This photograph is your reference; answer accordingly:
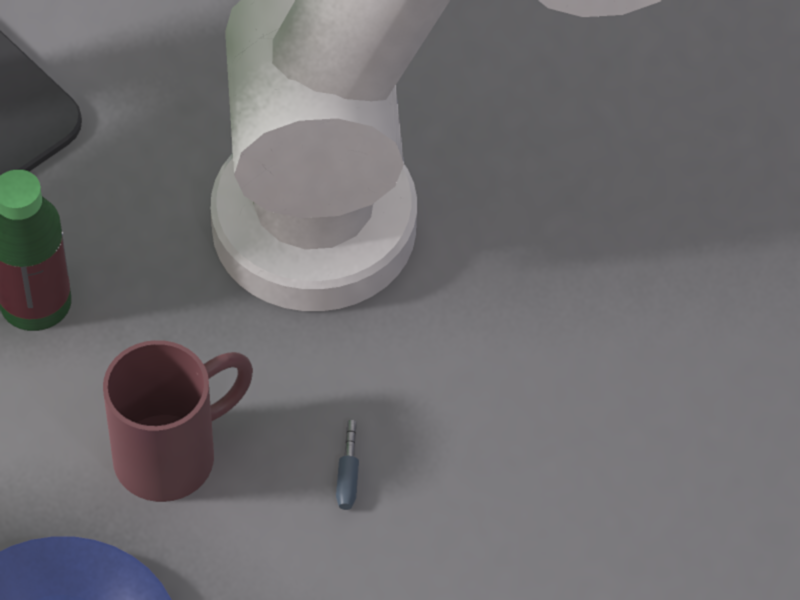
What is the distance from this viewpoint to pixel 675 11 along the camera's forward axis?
6.450 feet

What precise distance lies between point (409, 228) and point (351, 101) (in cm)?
17.1

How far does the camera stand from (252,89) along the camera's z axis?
168.5 centimetres

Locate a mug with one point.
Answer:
(161,399)

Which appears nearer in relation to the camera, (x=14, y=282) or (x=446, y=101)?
(x=14, y=282)

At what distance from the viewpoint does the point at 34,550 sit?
169.1cm

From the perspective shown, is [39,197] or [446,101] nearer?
[39,197]

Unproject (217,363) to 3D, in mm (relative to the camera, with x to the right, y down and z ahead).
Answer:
(-116, 40, 1696)

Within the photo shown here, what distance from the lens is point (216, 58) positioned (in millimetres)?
1933

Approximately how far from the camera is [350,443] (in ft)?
5.734

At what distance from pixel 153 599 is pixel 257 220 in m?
0.284

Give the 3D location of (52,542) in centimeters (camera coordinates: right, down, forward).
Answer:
(-22.0, 15.3, 169.3)

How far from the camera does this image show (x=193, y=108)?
1.907m

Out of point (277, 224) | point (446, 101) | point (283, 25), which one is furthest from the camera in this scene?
point (446, 101)

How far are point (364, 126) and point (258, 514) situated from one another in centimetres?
26.4

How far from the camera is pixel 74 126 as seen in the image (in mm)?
1884

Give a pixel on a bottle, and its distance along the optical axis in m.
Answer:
[31, 256], 1.728 m

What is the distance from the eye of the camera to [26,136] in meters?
1.878

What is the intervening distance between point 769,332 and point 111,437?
1.487 ft
